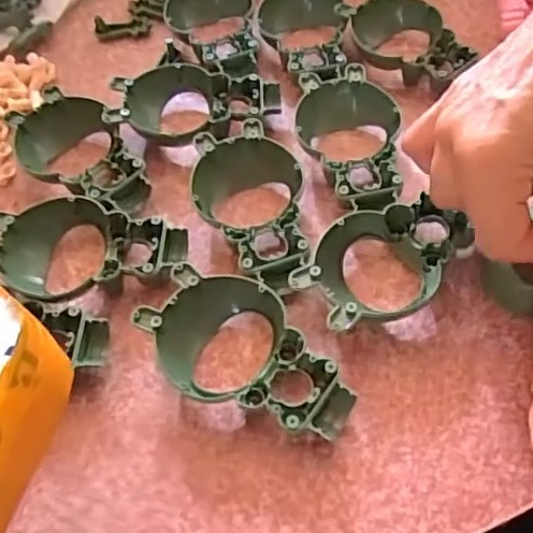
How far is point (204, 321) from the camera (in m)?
0.274
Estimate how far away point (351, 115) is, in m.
0.347
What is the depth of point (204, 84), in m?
0.372
